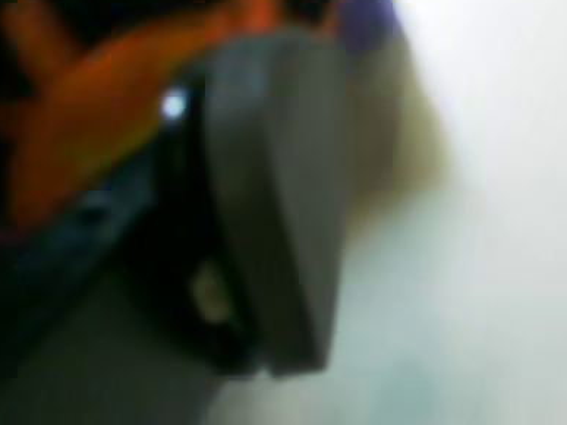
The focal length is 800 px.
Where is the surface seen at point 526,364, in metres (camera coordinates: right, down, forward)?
(0.058, 0.037, 0.189)

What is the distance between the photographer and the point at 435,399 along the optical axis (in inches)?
7.70

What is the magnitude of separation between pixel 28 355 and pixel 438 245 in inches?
5.73

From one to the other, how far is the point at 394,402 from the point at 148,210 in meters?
0.12

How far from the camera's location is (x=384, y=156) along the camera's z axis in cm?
21.6

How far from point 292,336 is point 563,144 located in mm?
126

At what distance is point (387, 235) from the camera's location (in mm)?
210

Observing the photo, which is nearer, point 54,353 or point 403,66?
point 54,353

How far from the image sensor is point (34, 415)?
0.239 ft

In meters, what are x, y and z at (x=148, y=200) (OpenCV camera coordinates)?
(-0.013, -0.001, 0.091)

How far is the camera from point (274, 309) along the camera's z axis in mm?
97

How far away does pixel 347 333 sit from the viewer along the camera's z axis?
0.21 meters

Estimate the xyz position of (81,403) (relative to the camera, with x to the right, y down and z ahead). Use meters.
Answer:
(-0.017, 0.017, 0.079)

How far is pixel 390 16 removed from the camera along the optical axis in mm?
227

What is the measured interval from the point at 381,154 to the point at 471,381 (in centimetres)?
6.4

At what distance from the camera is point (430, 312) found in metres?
0.20

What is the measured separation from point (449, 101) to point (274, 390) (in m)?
0.09

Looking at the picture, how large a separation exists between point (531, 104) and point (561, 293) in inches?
2.03

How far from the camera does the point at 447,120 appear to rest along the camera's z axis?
21.3cm
